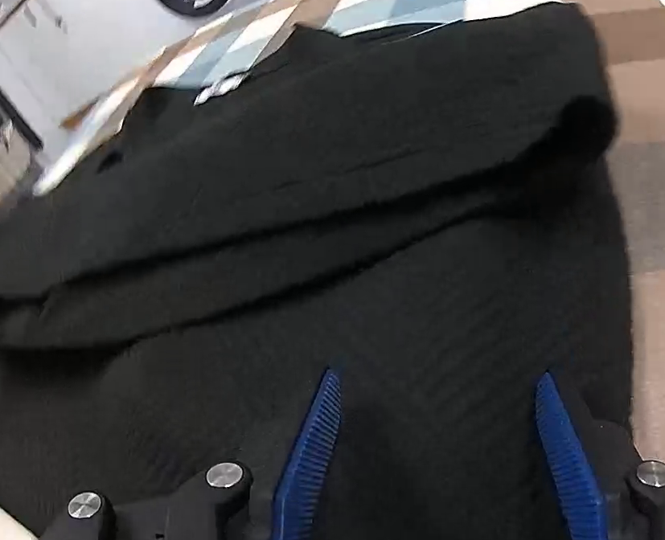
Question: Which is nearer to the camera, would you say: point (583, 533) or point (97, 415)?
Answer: point (583, 533)

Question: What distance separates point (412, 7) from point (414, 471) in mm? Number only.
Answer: 369

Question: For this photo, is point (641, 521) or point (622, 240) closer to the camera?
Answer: point (641, 521)

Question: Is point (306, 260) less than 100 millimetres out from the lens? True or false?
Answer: False.

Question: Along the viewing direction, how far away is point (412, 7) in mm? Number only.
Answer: 370

